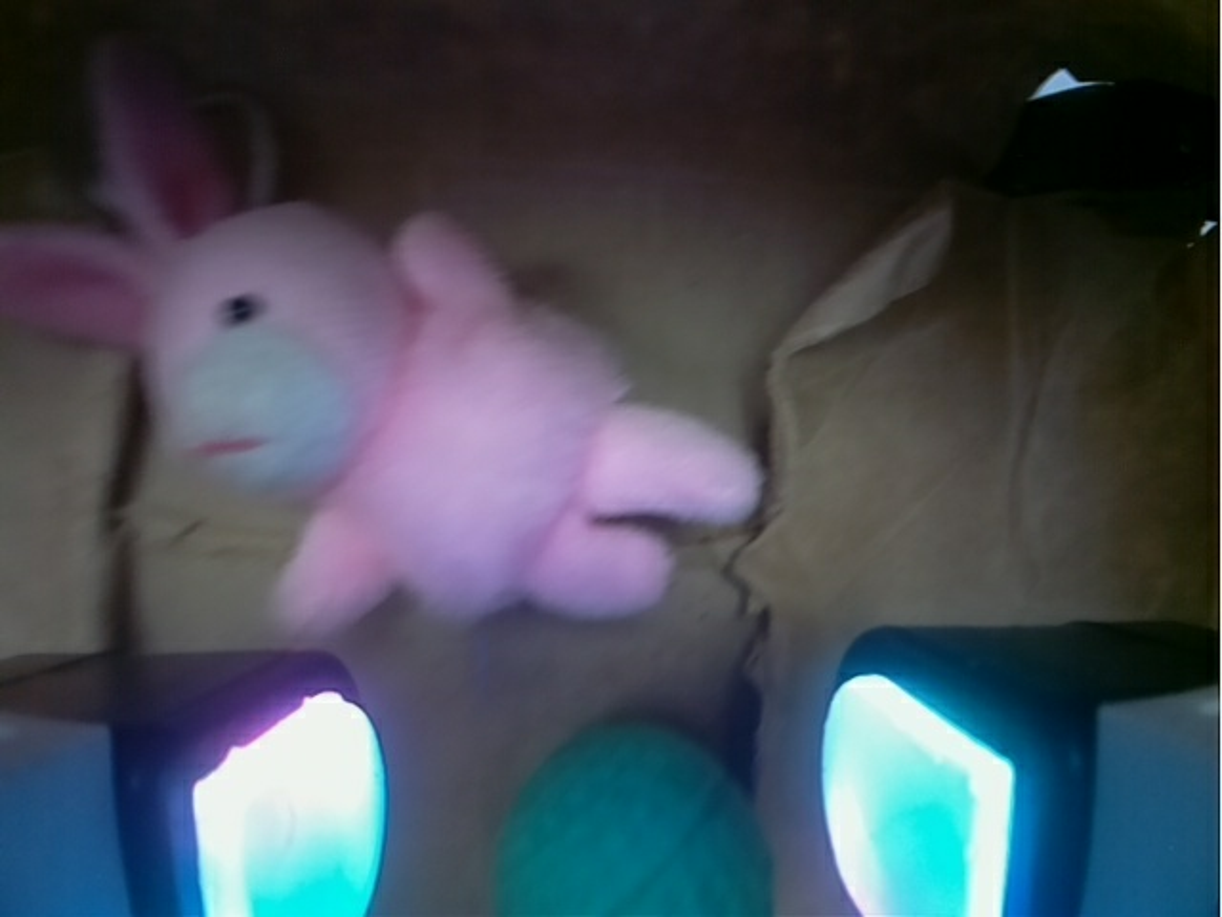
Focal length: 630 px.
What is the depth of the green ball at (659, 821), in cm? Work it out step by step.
Real size ≈ 3.4 cm
Endpoints: (506, 821), (755, 821)
Size in the image = 755 - 506 = 249 px
Depth = focal length * real size / size in the image = 630 * 3.4 / 249 = 8.6 cm
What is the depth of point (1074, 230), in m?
0.102
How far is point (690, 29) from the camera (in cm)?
9.2
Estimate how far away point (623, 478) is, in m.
0.082
